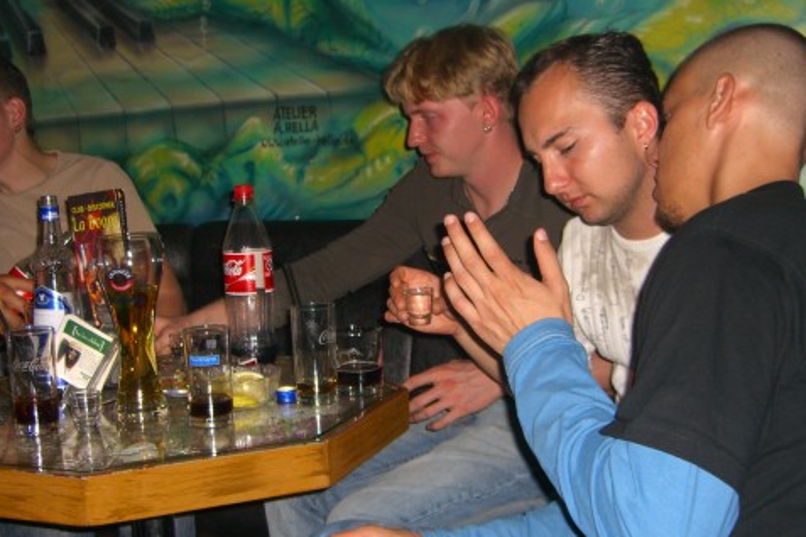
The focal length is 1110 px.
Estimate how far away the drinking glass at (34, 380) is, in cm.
139.5
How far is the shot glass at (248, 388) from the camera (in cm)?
151.0
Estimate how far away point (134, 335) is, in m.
1.437
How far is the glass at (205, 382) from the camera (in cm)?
142.0
